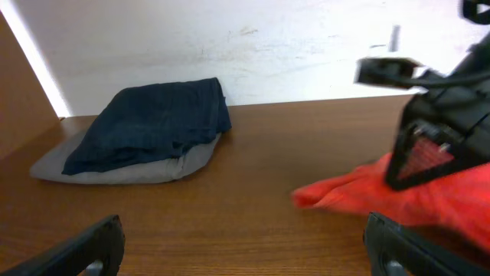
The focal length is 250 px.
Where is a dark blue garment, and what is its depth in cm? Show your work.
Position in the image: (161, 118)
Opposite edges: (85, 135), (226, 108)
Apparent size = sqrt((226 - 85)**2 + (135 - 108)**2) = 144 px
Real size ~ 27.5 cm
Depth = focal length * real size / apparent size = 250 * 27.5 / 144 = 47.7 cm
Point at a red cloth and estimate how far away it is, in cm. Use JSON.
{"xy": [448, 202], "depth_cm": 30.1}
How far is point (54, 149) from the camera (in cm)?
47.3
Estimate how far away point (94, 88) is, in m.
0.643
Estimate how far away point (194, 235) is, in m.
0.298
